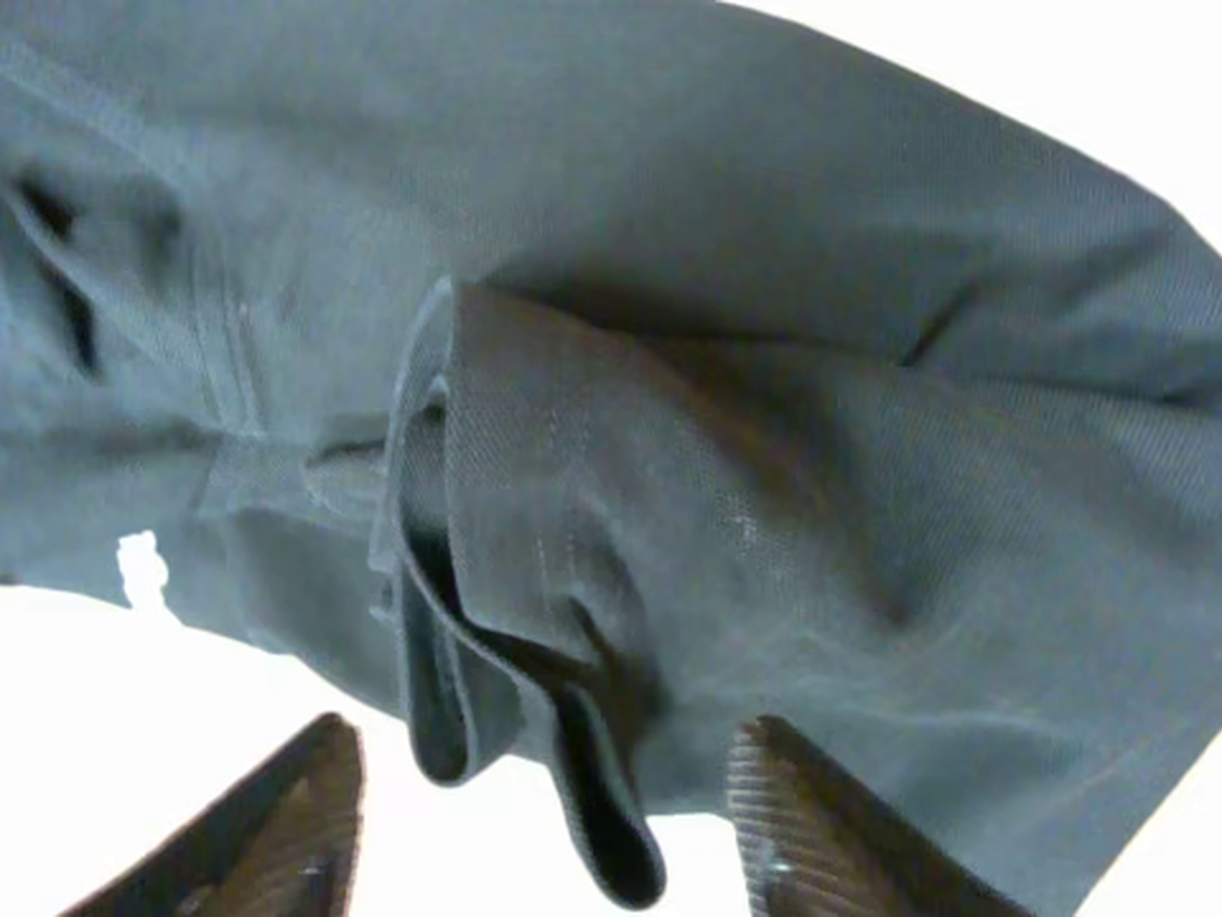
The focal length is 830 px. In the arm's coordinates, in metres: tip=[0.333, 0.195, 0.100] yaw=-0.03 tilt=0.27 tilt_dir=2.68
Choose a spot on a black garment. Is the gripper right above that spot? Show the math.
Black garment: at (826, 441)
Going straight down, the gripper lands at: (617, 566)
Error right in the picture: about 0.032 m
Error up in the picture: about 0.021 m
Picture right, in the arm's axes = (cos(yaw), sin(yaw)) = (cos(-0.03), sin(-0.03)) = (1.000, -0.030)
Picture up, in the arm's axes = (-sin(yaw), cos(yaw)) = (0.030, 1.000)
Move = error right * picture right + error up * picture up = 0.032 * (1.000, -0.030) + 0.021 * (0.030, 1.000) = (0.033, 0.020) m
Goal = tip + move = (0.333, 0.195) + (0.033, 0.020) = (0.366, 0.215) m
Distance to move = sqrt(0.033^2 + 0.020^2) = 0.039 m
Lined up (within 0.02 m)? 0.039 >= 0.02, so no
